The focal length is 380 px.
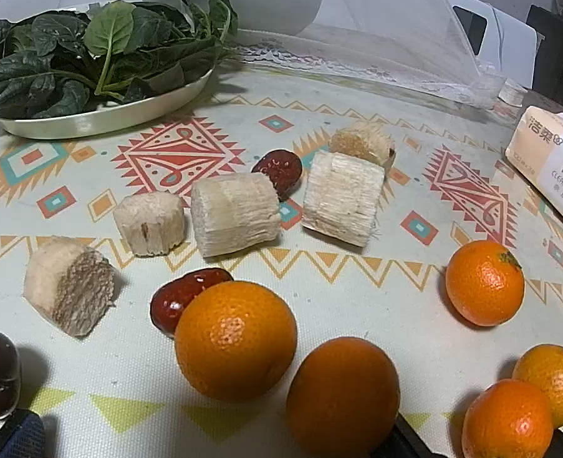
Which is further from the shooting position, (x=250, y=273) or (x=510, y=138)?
(x=510, y=138)

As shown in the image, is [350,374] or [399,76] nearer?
[350,374]

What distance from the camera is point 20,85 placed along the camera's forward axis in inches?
6.82

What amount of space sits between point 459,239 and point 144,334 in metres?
0.16

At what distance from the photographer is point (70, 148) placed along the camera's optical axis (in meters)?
0.20

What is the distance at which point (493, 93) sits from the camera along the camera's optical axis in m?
0.30

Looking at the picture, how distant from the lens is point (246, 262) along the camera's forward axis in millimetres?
152

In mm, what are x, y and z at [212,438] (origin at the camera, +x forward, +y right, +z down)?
(99, -19, 61)

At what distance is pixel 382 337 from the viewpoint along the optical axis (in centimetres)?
13.6

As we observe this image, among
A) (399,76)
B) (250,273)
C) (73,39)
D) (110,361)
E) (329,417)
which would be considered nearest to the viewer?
(329,417)

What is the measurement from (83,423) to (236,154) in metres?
0.16

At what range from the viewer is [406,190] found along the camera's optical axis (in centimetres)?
21.0

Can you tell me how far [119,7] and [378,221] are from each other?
8.22 inches

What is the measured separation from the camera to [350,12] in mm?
314

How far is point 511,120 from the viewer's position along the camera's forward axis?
367 millimetres

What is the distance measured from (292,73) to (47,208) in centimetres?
23.4

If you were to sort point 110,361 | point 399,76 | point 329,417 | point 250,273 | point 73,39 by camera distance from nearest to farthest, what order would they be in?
point 329,417 → point 110,361 → point 250,273 → point 73,39 → point 399,76

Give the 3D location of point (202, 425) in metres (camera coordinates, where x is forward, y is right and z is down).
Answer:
(0.102, -0.022, 0.058)

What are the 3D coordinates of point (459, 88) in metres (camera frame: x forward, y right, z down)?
(0.300, 0.161, -0.129)

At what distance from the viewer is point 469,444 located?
0.311 feet

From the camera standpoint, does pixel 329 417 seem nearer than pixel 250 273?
Yes

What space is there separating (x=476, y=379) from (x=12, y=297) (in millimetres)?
186

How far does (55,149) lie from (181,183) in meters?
0.09
